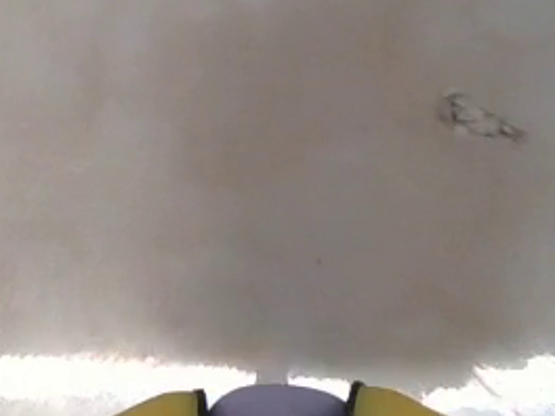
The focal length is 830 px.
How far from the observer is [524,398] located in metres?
0.116

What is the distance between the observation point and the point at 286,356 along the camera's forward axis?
11.7cm

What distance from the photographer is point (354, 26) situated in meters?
0.103

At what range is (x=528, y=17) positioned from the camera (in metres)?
0.102

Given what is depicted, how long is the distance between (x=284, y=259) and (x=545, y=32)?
0.147 ft

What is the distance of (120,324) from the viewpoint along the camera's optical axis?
0.118 m

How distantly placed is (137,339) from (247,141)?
3.3cm

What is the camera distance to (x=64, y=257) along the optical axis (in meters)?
0.115

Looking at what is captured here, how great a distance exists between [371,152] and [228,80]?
2.1cm

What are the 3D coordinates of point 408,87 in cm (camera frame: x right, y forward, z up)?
(1.7, 10.5, 1.6)

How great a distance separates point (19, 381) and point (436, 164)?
6.7cm

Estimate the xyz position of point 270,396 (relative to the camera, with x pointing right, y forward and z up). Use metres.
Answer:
(-0.001, 0.092, -0.020)

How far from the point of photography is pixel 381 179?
0.109 metres

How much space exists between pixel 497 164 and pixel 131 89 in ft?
0.160

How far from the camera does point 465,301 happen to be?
0.370ft

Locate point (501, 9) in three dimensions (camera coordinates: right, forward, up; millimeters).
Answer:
(28, 101, 25)

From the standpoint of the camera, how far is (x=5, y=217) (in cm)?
11.4
